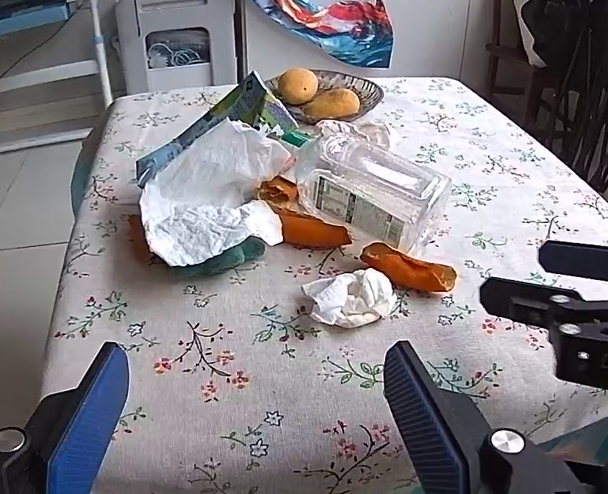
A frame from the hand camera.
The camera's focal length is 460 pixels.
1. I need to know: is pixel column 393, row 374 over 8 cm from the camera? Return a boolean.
true
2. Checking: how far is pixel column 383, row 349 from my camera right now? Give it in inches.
around 10.3 in
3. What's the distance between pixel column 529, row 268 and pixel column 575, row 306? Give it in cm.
around 17.7 cm
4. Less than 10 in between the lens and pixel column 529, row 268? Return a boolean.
false
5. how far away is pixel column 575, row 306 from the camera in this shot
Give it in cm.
around 15.6 cm
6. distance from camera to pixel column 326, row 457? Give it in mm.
around 210 mm
